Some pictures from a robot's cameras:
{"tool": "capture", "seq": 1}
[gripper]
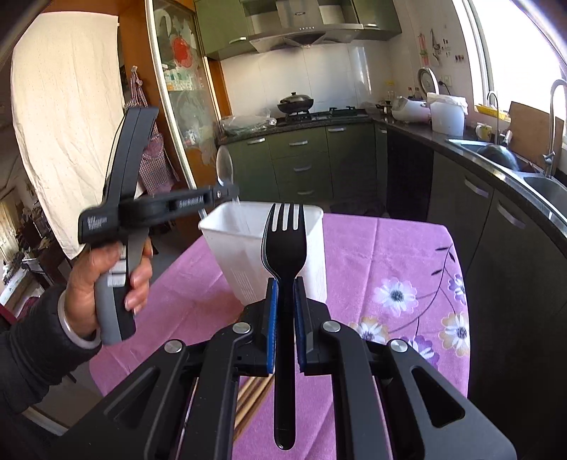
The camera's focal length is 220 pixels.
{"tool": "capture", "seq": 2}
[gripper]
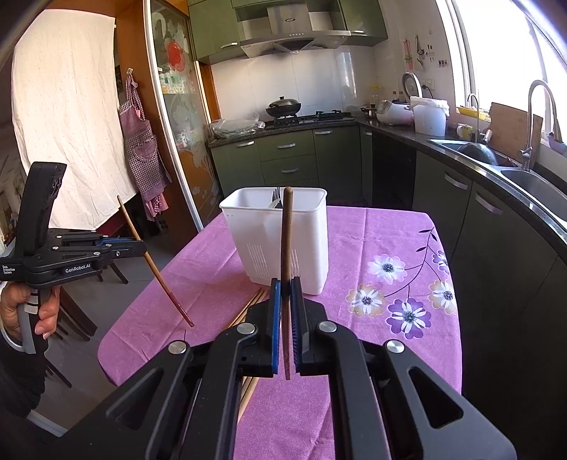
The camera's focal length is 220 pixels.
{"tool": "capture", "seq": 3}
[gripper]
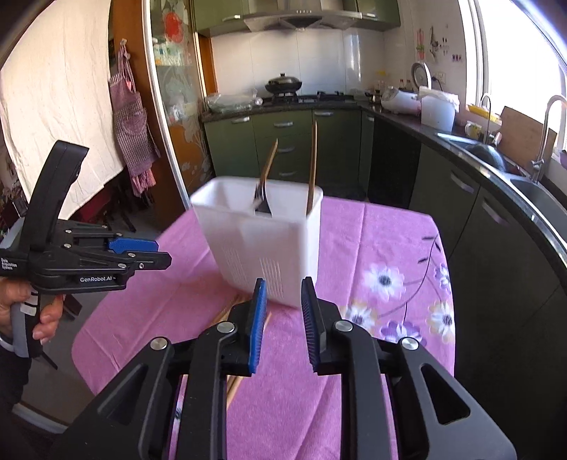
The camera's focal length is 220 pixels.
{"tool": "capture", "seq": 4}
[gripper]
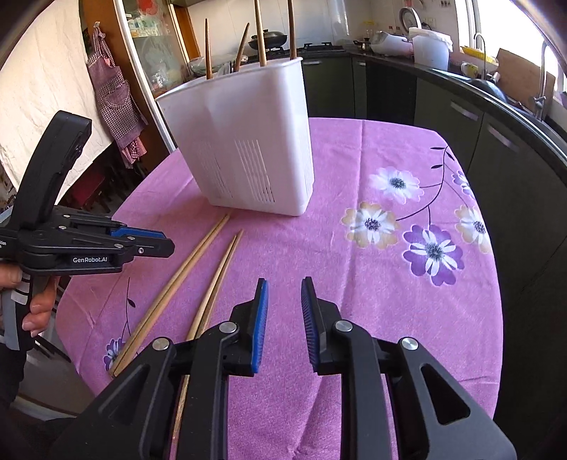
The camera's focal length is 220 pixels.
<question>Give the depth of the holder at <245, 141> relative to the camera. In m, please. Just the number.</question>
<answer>0.18</answer>
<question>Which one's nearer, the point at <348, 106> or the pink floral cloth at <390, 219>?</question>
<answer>pink floral cloth at <390, 219></answer>
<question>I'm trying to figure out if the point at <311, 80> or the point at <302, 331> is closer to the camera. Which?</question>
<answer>point at <302, 331></answer>
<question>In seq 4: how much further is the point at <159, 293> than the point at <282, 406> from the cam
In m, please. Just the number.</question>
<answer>0.08</answer>
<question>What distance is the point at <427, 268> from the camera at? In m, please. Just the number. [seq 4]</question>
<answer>0.17</answer>
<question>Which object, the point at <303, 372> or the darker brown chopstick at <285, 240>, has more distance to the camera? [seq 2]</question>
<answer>darker brown chopstick at <285, 240></answer>
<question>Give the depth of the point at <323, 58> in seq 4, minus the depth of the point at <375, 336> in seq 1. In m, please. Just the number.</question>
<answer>0.96</answer>
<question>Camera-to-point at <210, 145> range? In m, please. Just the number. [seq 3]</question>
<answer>1.67</answer>
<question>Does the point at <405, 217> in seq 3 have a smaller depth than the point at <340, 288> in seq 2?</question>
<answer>nope</answer>
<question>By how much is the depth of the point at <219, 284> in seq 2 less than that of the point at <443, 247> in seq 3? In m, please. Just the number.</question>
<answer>0.29</answer>
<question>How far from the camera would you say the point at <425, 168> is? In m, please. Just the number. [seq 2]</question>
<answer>0.79</answer>
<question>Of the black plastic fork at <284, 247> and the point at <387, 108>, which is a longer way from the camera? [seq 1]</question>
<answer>point at <387, 108></answer>
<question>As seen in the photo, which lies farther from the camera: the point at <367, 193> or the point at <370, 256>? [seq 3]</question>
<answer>point at <367, 193></answer>
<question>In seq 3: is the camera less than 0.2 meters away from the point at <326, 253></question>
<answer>nope</answer>
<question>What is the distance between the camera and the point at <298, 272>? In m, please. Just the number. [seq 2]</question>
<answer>0.32</answer>
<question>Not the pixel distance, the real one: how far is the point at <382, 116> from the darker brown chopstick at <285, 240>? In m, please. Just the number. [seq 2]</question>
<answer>1.54</answer>
